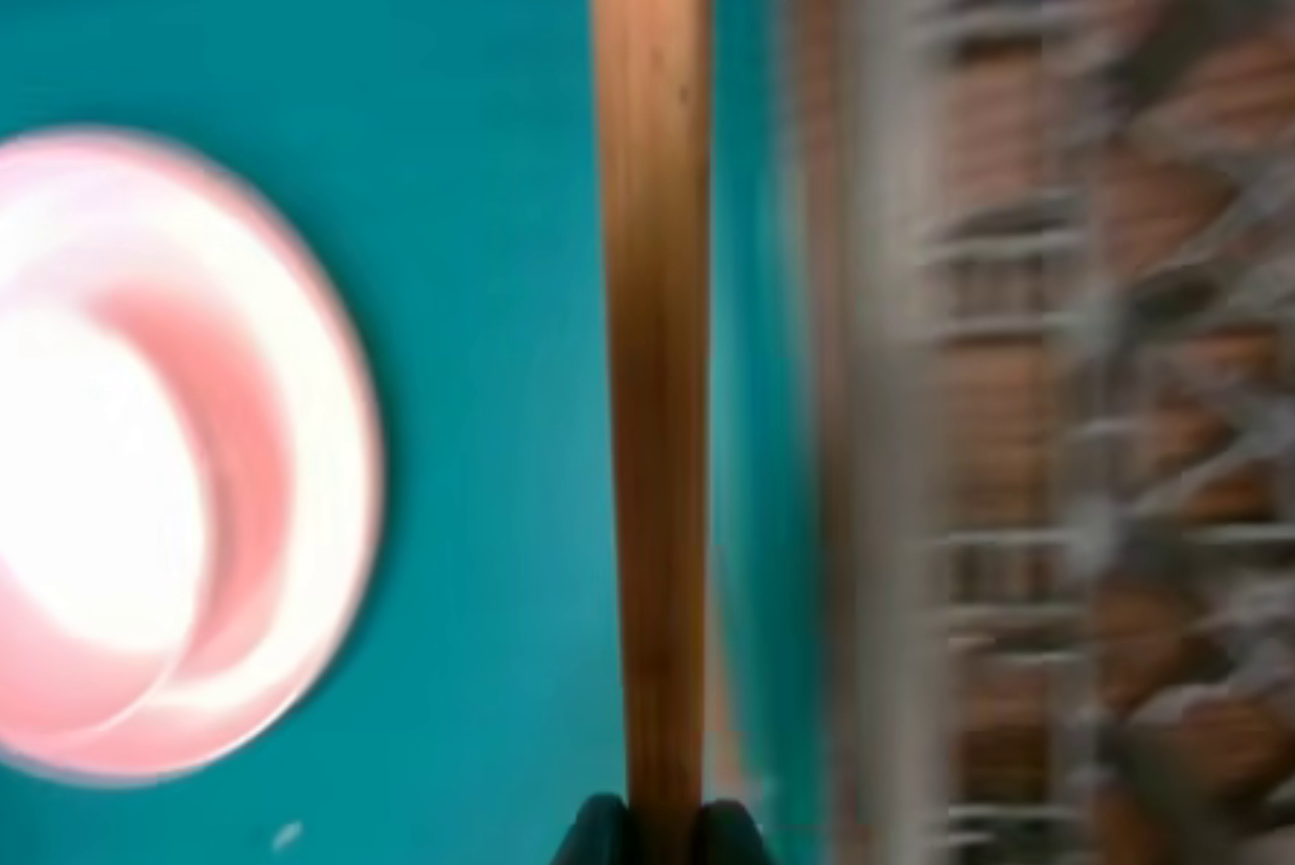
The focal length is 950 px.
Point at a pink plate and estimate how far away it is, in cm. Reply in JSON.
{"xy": [85, 449], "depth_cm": 27.5}
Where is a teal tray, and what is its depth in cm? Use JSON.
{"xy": [467, 802], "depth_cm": 28.4}
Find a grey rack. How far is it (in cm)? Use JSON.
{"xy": [1136, 423], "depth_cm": 23.4}
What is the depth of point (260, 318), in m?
0.26
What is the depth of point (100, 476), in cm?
27.8
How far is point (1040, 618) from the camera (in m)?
0.24
